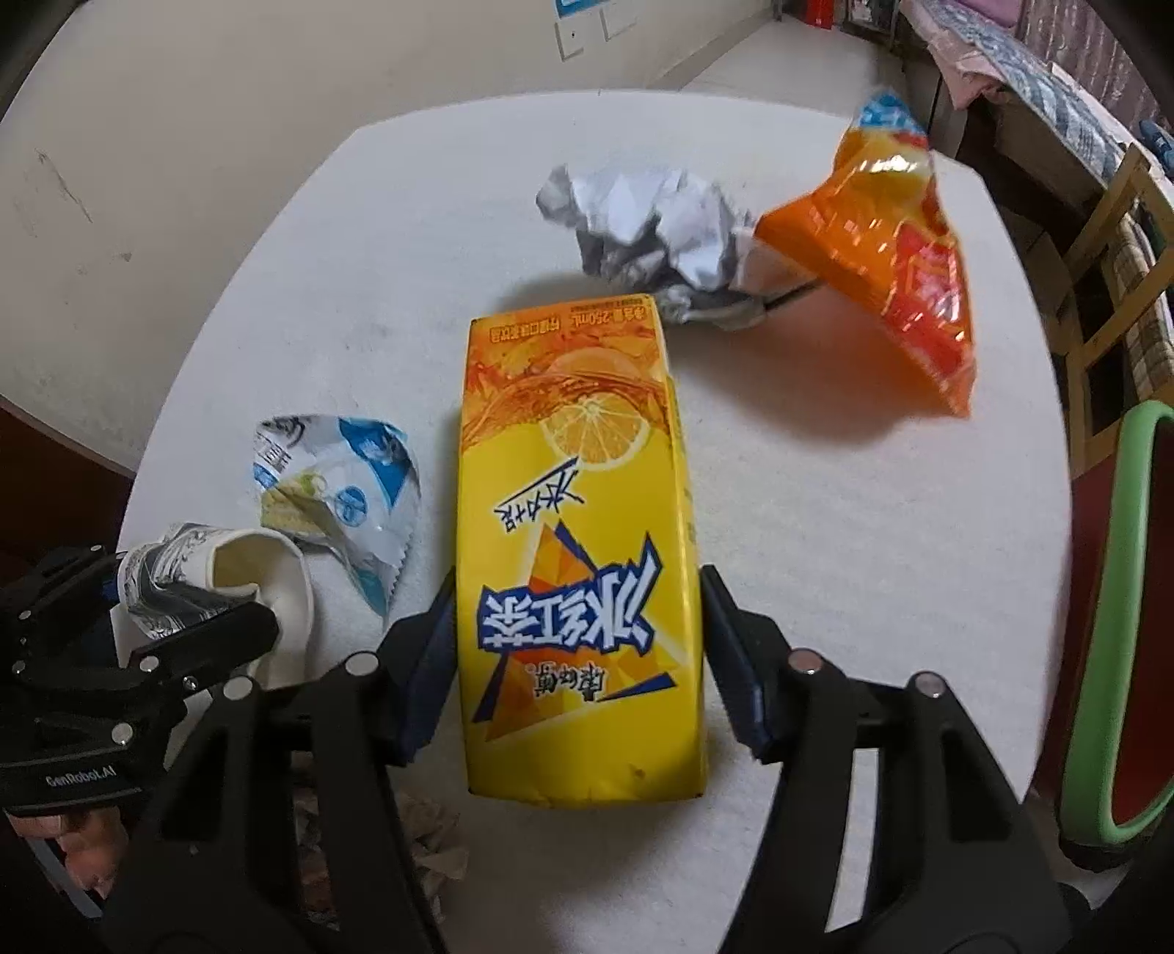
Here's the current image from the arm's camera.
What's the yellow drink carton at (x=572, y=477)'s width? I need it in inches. 2.2 inches
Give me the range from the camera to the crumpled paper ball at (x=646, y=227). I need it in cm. 12.8 centimeters
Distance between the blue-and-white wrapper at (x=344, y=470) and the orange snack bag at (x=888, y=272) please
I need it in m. 0.179 meters
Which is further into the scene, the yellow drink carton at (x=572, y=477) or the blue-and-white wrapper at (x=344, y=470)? The blue-and-white wrapper
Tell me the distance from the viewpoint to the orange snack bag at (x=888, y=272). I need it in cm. 10.4 centimeters
